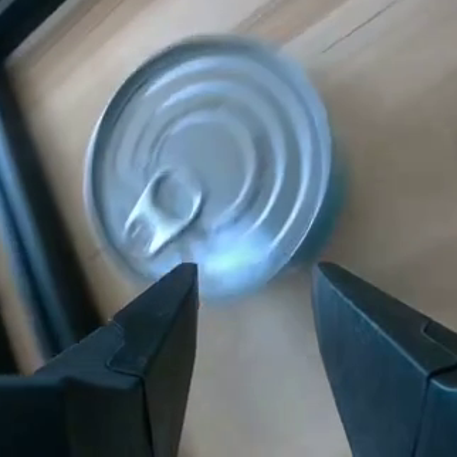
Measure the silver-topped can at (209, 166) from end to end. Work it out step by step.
Physical size ≈ 8.1 cm
Opposite edges: (209, 36), (209, 295)
Size in the image = 295 − 36 = 259 px
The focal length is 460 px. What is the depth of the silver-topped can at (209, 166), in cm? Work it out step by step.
Distance from the camera = focal length × physical size ÷ size in the image = 460 × 8.1 ÷ 259 = 14.4 cm
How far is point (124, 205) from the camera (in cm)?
15.3
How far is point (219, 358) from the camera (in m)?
0.170
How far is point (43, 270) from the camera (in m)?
0.190
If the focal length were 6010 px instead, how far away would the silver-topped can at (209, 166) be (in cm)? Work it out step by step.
Distance from the camera = focal length × physical size ÷ size in the image = 6010 × 8.1 ÷ 259 = 188.0 cm
